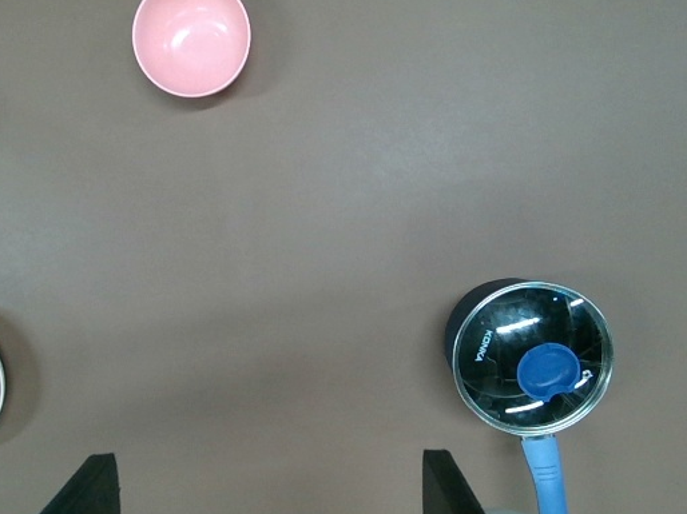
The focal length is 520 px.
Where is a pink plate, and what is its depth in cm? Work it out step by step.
Position in the image: (190, 24)
Edges: (132, 35), (250, 35)
Size in pixels = 250 − 132 = 118 px
Physical size ≈ 14.1 cm
Distance = focal length × physical size ÷ size in pixels = 520 × 14.1 ÷ 118 = 62.1 cm
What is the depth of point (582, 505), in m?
0.664
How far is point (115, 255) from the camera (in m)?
0.677
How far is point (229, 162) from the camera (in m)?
0.651
